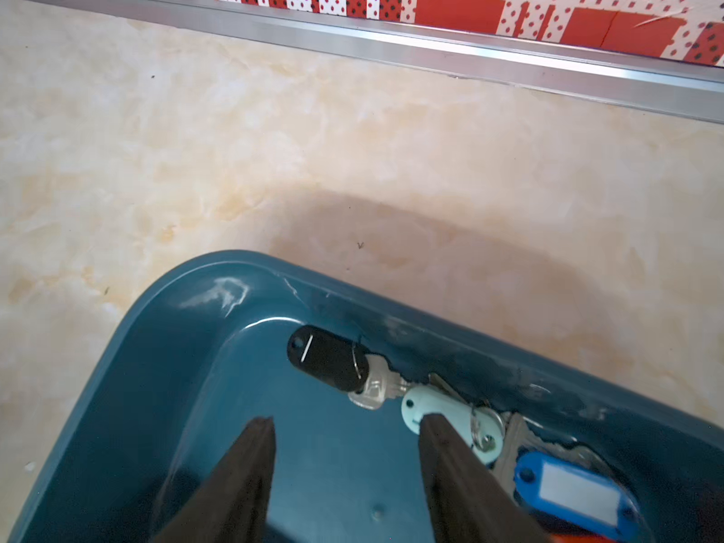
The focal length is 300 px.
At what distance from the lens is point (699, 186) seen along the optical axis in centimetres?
18.6

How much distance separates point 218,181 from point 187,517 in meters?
0.203

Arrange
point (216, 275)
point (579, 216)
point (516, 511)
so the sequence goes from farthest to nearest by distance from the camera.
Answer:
point (579, 216) > point (216, 275) > point (516, 511)

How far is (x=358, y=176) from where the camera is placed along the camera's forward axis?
20.7cm

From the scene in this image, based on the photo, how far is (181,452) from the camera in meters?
0.167

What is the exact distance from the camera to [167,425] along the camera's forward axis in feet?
0.535

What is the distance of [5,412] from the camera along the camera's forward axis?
184mm

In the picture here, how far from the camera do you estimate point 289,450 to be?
6.44 inches

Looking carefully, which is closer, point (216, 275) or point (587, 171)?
point (216, 275)

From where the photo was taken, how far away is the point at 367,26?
0.266 meters

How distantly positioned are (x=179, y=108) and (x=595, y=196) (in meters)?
0.304

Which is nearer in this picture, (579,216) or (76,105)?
(579,216)

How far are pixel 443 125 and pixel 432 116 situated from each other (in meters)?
0.010

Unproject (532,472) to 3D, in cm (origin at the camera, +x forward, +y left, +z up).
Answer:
(15.1, -8.0, -8.9)

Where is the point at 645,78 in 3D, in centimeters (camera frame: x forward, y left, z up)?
(22.3, -19.7, 12.7)

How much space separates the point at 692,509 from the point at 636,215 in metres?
0.133

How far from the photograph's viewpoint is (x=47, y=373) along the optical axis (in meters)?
0.189

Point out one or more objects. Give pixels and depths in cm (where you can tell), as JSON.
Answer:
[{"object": "pale-tagged key", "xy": [416, 407]}, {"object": "black-tagged key", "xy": [321, 357], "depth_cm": 16.8}, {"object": "storage box", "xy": [207, 282], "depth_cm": 14.3}]
